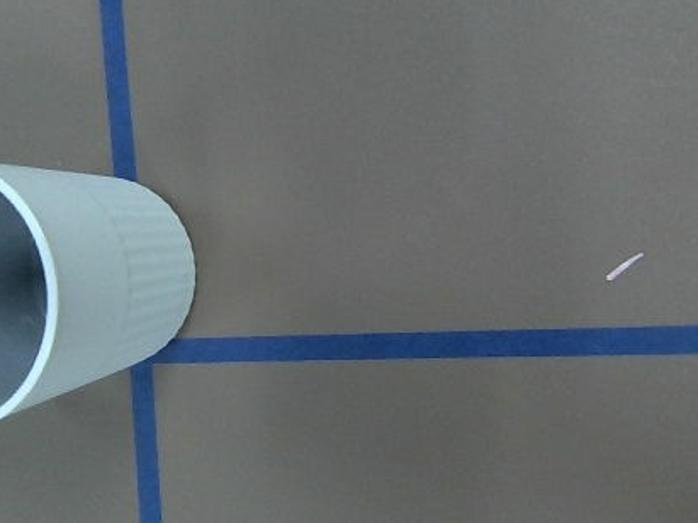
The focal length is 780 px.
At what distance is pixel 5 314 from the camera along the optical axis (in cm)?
31.3

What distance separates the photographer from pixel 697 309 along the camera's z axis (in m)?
0.271

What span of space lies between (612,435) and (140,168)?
20.8 cm

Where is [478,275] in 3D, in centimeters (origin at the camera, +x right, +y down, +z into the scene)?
(4.7, 0.5, 28.8)

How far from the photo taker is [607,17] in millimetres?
271

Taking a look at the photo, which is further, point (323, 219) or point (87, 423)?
point (87, 423)

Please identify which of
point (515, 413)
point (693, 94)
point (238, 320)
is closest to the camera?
point (693, 94)

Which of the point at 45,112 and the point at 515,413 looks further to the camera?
the point at 45,112

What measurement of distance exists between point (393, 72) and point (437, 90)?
0.018 m

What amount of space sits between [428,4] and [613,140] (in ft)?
0.272

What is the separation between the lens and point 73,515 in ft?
1.107

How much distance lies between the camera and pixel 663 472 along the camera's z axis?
0.909 feet

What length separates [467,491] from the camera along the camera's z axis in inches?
11.60

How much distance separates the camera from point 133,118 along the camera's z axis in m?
0.318

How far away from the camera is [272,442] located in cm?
31.3

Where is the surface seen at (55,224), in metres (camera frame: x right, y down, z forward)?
(-0.085, -0.011, 0.229)

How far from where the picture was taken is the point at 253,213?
0.308 meters

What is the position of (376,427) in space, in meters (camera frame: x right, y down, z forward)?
(0.010, 0.063, 0.302)

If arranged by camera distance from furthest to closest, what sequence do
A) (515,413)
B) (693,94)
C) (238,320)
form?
1. (238,320)
2. (515,413)
3. (693,94)

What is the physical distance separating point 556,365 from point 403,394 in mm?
58

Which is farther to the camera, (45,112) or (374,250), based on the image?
(45,112)

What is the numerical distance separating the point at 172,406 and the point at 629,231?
0.190 metres

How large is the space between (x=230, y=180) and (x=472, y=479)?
0.147 metres
